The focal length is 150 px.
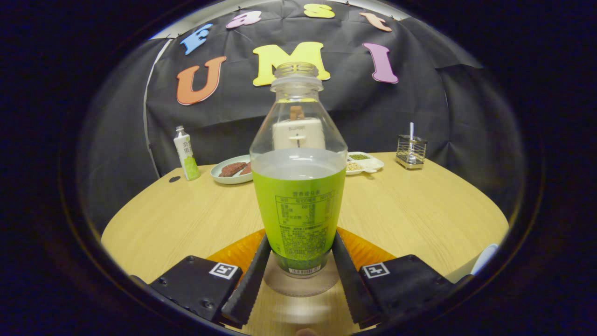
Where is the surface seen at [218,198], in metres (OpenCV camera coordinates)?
(-0.202, 0.075, 0.313)

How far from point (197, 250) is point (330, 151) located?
23.8cm

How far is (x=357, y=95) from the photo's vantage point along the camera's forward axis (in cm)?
54.8

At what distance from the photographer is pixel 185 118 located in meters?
0.530

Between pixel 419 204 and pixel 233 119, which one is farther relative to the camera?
pixel 233 119

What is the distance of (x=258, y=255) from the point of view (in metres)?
0.092

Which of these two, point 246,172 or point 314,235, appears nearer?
point 314,235

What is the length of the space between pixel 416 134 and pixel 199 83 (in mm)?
1171

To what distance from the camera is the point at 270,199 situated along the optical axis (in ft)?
0.278

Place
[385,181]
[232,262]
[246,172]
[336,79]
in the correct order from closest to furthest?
[232,262] < [385,181] < [246,172] < [336,79]

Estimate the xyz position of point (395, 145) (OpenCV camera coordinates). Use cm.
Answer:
(46.8, -15.0, 64.6)

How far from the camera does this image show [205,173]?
19.22 inches

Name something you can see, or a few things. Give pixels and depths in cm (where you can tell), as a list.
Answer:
- orange coaster [301, 286]
- bottle [298, 205]: 8.2 cm

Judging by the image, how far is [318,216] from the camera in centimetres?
8.7

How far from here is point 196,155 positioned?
616 millimetres

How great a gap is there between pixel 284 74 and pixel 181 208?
37.4 cm

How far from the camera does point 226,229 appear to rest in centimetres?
20.9

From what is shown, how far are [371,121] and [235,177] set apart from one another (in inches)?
24.23
